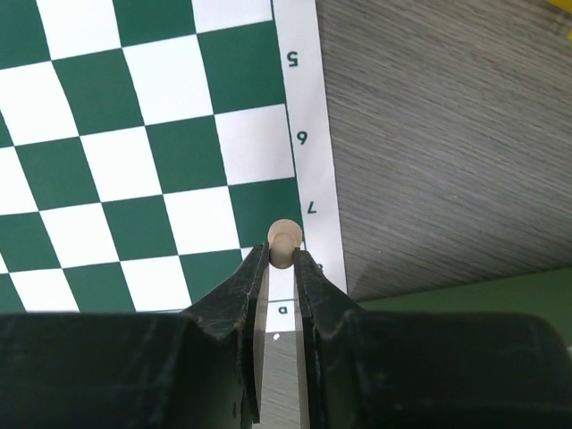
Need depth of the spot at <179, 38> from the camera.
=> About 16.4 centimeters
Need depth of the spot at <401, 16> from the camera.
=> About 15.6 centimeters
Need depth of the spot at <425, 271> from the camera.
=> About 19.7 centimeters
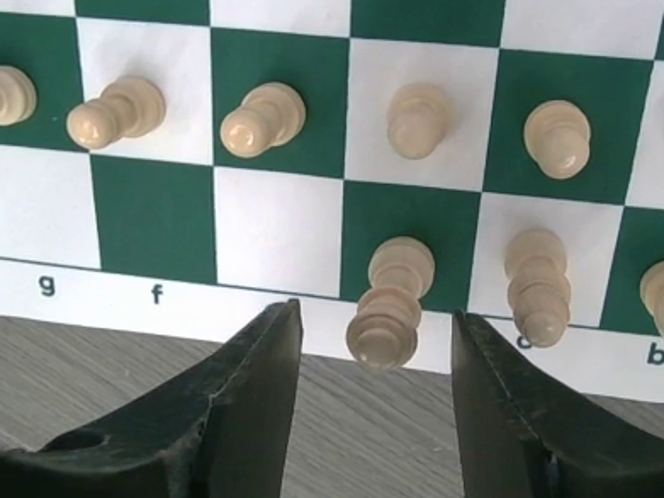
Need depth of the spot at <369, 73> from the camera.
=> About 16.8 centimeters
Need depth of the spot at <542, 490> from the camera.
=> About 6.5 centimeters
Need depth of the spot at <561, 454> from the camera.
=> About 6.7 centimeters
